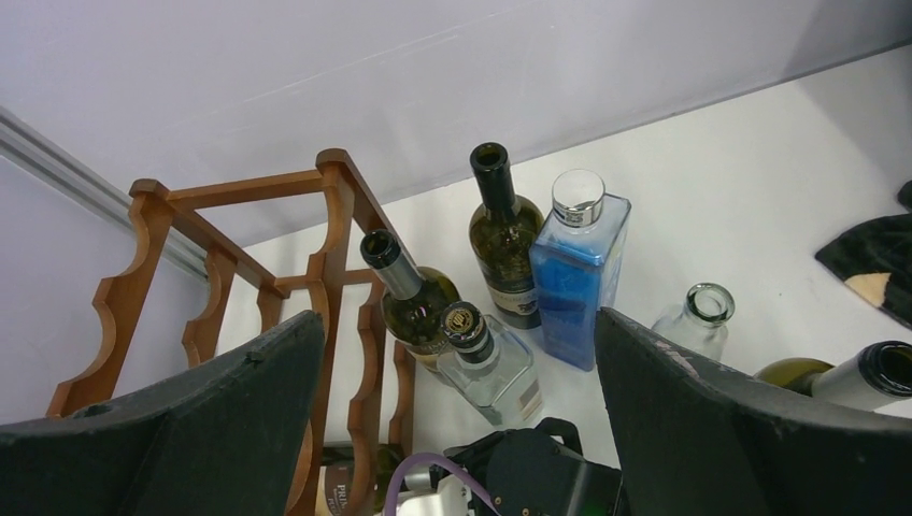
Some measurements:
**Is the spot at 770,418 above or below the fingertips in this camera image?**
below

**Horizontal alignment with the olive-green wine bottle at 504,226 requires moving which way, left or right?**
right

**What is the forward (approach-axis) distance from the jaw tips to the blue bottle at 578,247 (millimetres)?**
roughly 129 mm

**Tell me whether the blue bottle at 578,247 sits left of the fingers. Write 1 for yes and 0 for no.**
0

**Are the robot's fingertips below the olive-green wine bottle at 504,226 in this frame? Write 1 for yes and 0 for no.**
1

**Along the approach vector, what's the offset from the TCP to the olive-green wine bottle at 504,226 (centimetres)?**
roughly 20.6 cm

